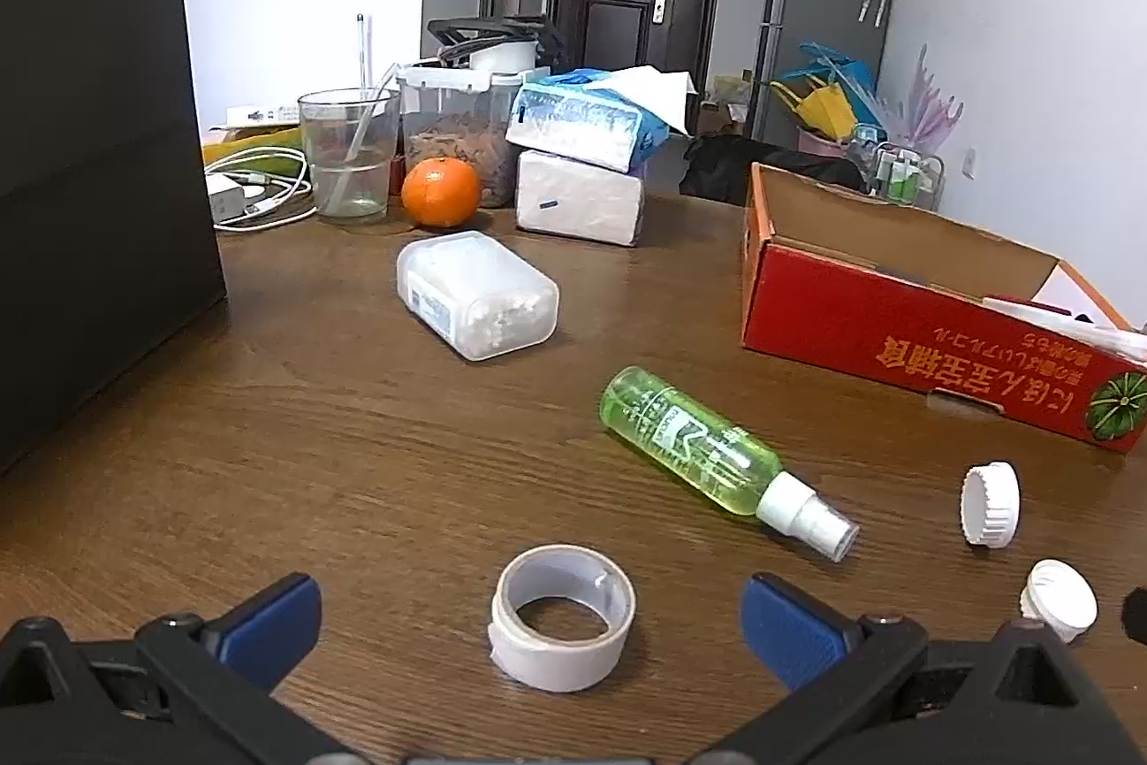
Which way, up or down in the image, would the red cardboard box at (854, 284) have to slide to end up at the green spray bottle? Down.
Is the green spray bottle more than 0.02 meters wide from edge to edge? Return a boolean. True
